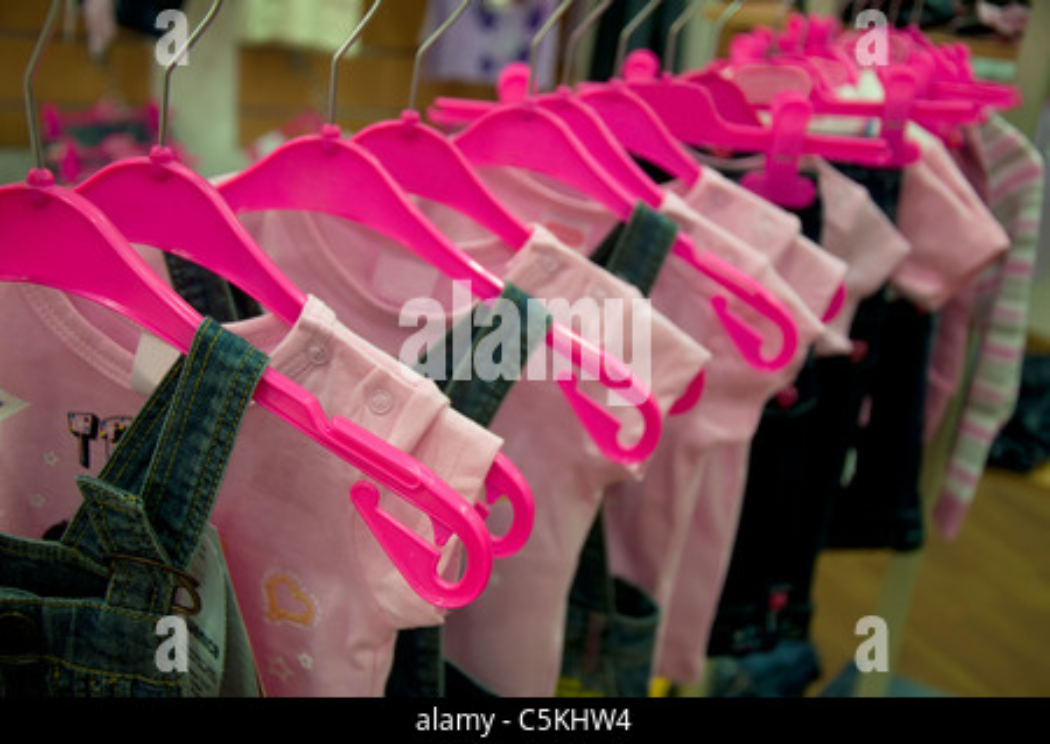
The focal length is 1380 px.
What depth does the camera see the garment sleeve at <995, 320> at in millimeters? Digits only.
Answer: 1225
Depth to the point at <731, 388>, please. (Unit: millimeters) Digits only.
Answer: 952
Report the depth value at the pink plastic hanger at <726, 134>. (Unit: millimeters) Digits only.
Answer: 1033
Is the pale pink garment at <694, 439> further away from the camera than the point at <967, 425>? True or false?
Answer: false
Could you tell me how far apart the pale pink garment at <694, 439> and the point at <677, 348> really are in millimeters? Digits only.
Answer: 130
What is the distance between the camera and the point at <677, 348> in millimeters? Digits only.
Answer: 842
How far away does the point at <474, 138> sit from the point where this was shot in millimeters? Digits only.
Answer: 942
